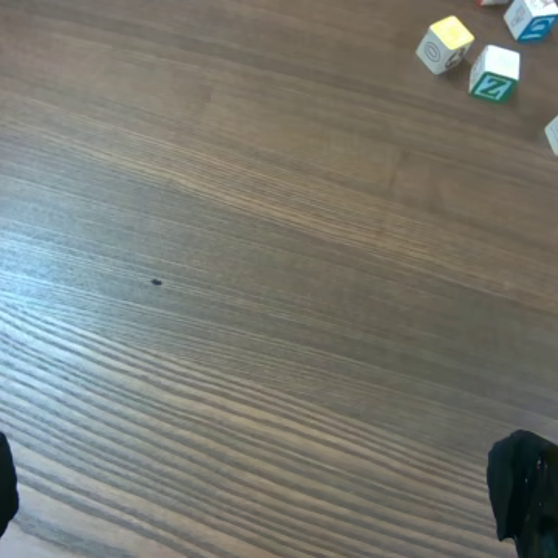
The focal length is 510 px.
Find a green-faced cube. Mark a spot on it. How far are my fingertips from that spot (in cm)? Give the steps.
Where the fingertips would meet: at (256, 458), depth ≈ 9.5 cm
Green-faced cube: at (496, 67), depth ≈ 41.8 cm
Ahead = object depth - fingertip depth = 41.8 - 9.5 = 32.3 cm
Right of the fingertips ≈ 19.8 cm
Down from the fingertips ≈ -21.2 cm
Straight-line distance = sqrt(ahead^2 + right^2 + down^2) = sqrt(32.3^2 + 19.8^2 + (-21.2)^2) = 43.4 cm
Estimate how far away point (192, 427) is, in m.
0.321
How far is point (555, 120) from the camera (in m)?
0.425
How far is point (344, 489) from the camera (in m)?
0.318
